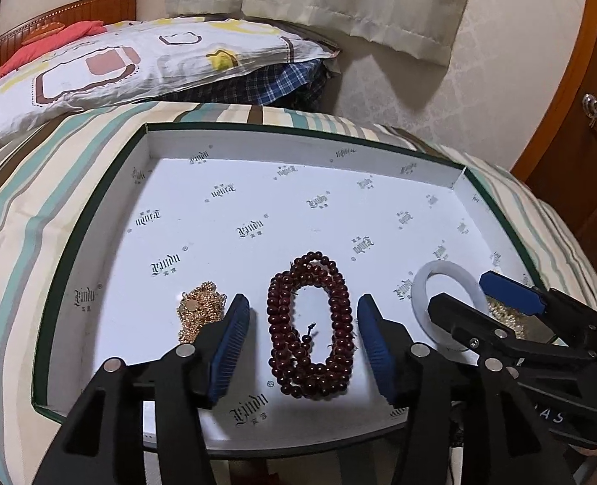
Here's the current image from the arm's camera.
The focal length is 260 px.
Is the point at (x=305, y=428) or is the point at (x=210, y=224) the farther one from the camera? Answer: the point at (x=210, y=224)
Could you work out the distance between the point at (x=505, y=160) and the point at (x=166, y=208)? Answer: 35.6 in
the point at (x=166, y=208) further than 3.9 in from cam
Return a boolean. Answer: true
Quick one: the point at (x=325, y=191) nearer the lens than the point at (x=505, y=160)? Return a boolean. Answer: true
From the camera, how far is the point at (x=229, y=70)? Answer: 20.3 in
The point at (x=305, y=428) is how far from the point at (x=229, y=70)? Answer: 26.7 in
